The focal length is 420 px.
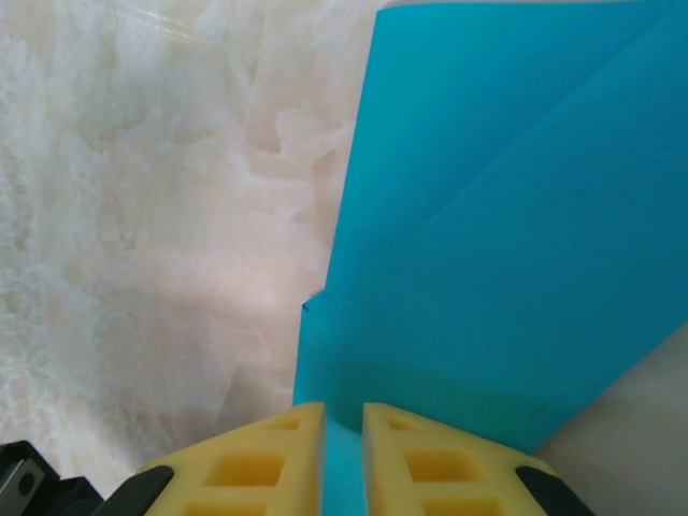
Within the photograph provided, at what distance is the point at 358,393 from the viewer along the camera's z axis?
0.307ft

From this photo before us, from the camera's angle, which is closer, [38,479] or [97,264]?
[38,479]

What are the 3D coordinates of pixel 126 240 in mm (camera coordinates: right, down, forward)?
(-85, -9, 163)

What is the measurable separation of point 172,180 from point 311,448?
0.10m

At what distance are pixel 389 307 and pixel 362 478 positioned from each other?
4.1 centimetres

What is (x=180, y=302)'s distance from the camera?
142 mm

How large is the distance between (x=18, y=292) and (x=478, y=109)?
0.31m

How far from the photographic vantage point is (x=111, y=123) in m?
0.16

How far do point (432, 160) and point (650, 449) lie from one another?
0.186ft

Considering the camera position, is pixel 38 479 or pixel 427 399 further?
pixel 38 479

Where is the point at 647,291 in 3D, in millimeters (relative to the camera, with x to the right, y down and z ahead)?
(42, 4, 59)

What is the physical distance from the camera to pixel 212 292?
0.13 meters

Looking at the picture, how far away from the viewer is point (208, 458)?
0.07m

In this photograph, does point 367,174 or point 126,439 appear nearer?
point 367,174

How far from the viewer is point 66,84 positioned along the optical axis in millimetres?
185

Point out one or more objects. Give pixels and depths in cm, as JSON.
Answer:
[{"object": "paper", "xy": [505, 238], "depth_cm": 7.0}]

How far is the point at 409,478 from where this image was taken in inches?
2.38

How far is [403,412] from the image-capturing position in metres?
0.08
